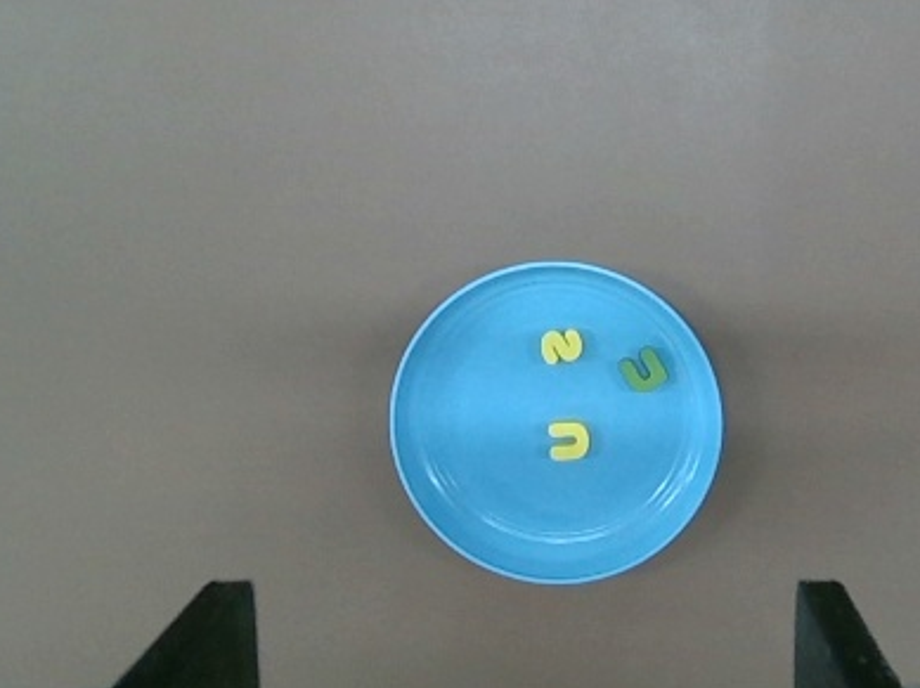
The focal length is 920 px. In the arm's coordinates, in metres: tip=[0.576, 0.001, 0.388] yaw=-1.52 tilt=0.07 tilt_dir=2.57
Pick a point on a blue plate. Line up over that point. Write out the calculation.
Blue plate: at (556, 455)
Where the gripper would land: (595, 269)
Error right in the image ≈ -0.026 m
Error up in the image ≈ -0.117 m
Image right, in the arm's axes = (cos(yaw), sin(yaw)) = (cos(-1.52), sin(-1.52)) = (0.051, -0.999)
Image up, in the arm's axes = (-sin(yaw), cos(yaw)) = (0.999, 0.051)
Move = error right × image right + error up × image up = -0.026 × (0.051, -0.999) + (-0.117) × (0.999, 0.051) = (-0.118, 0.020) m
Target = tip + move = (0.576, 0.001) + (-0.118, 0.020) = (0.458, 0.021) m
Length of the move = √((-0.118)² + 0.020²) = 0.120 m
Already lined up (within 0.02 m)? 0.120 ≥ 0.02, so no
